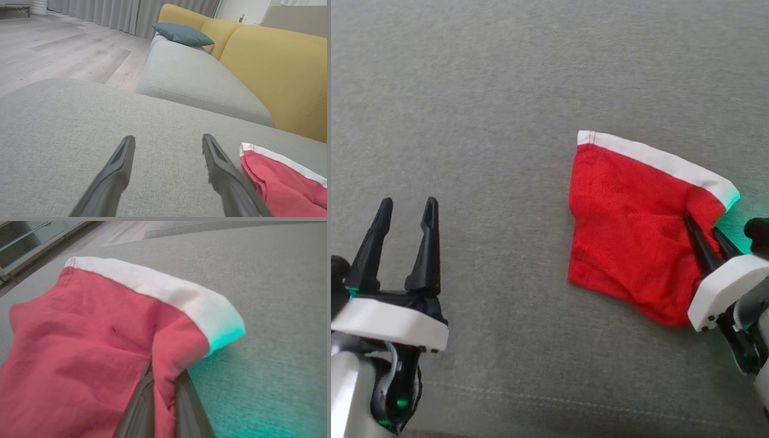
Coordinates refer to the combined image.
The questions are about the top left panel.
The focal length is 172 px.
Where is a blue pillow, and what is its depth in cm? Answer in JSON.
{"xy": [181, 34], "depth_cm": 155.8}
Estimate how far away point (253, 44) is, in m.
1.08
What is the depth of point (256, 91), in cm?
91.8
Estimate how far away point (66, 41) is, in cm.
182.6
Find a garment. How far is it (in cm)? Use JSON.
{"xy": [286, 187], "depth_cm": 20.3}
